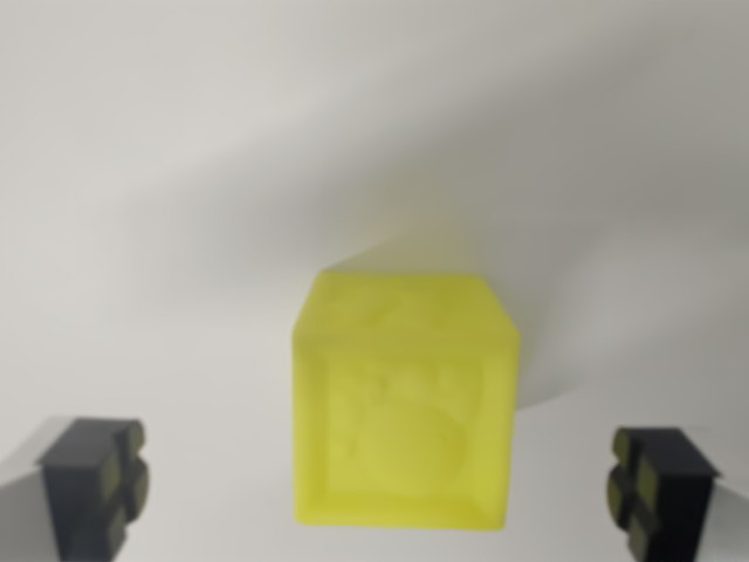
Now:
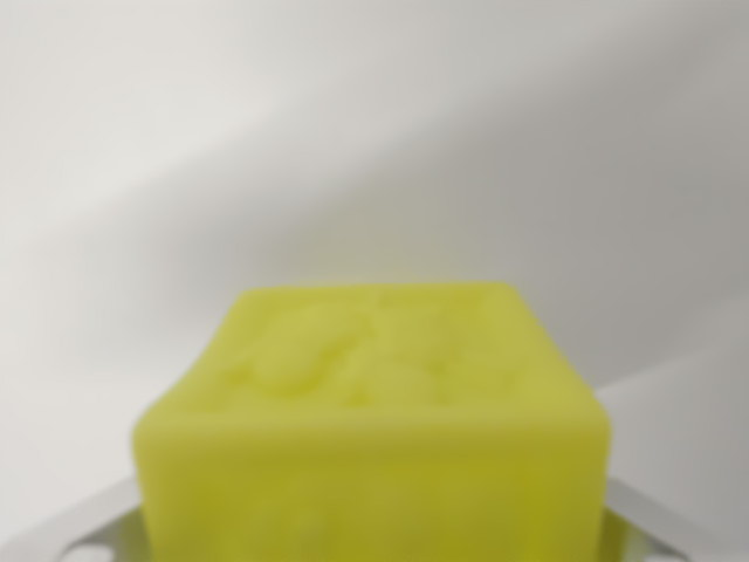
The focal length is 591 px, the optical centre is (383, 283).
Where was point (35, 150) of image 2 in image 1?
[145, 188]
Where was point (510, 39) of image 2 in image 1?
[506, 122]
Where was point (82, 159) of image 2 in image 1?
[180, 196]
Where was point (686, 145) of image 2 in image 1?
[634, 204]
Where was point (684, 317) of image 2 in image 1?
[631, 333]
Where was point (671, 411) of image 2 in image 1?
[620, 406]
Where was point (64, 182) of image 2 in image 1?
[165, 212]
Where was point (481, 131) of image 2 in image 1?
[482, 188]
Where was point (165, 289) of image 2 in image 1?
[235, 296]
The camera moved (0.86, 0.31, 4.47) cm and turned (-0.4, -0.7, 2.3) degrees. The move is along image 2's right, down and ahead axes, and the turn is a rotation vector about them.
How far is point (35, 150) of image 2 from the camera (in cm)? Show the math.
Match in image 1: (145, 188)
Lens distortion: small
Without the rotation = (145, 188) rotated by (0.4, 0.7, -2.3) degrees = (149, 194)
Shift in x = 149 − 35 = 114 px
Pixels from centre = 149 − 383 = -234 px
Depth = (focal length × move right − pixels from centre × move ahead) / shift = (591 × 0.86 − (-234) × 4.47) / 114 = (508.26 − (-1045.98)) / 114 = 1554.24 / 114 = 13.6 cm
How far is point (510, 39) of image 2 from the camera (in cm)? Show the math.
Match in image 1: (506, 122)
Lens distortion: small
Without the rotation = (506, 122) rotated by (0.4, 0.7, -2.3) degrees = (507, 112)
Shift in y = 112 − 39 = 73 px
Pixels from centre = 112 − 283 = -171 px
Depth = (focal length × move down − pixels from centre × move ahead) / shift = (591 × 0.31 − (-171) × 4.47) / 73 = (183.21 − (-764.37)) / 73 = 947.58 / 73 = 13.0 cm
